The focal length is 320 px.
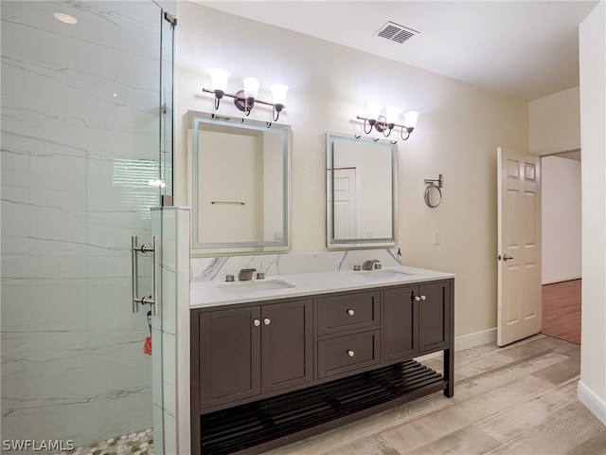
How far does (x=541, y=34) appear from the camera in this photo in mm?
2369

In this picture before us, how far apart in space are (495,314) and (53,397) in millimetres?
3707

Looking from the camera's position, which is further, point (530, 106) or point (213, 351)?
point (530, 106)

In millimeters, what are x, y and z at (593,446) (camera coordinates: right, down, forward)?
(1600, 1208, 1739)

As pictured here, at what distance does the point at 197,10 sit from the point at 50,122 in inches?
46.8

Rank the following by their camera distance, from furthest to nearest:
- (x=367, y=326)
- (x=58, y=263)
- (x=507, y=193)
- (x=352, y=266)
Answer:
1. (x=507, y=193)
2. (x=352, y=266)
3. (x=367, y=326)
4. (x=58, y=263)

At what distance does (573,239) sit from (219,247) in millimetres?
7370

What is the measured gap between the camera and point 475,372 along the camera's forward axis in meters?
2.61

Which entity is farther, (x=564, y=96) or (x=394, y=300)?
(x=564, y=96)

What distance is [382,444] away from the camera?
177cm

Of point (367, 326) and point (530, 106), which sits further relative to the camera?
point (530, 106)

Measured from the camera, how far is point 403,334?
6.72ft

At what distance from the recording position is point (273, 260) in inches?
86.4

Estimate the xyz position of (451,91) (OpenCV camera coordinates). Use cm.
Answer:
(143, -131, 304)

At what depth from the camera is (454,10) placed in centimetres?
210

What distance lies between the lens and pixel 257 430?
1.71 meters

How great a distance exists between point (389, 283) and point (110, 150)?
1736mm

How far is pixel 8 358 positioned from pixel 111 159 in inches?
39.2

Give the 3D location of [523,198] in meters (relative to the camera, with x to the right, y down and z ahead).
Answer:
(2.32, -0.30, 3.33)

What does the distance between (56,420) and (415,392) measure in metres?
2.02

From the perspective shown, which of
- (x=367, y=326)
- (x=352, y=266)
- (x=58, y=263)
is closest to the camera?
(x=58, y=263)

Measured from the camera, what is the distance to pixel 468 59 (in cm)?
271

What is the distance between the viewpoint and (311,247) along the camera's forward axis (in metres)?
2.38
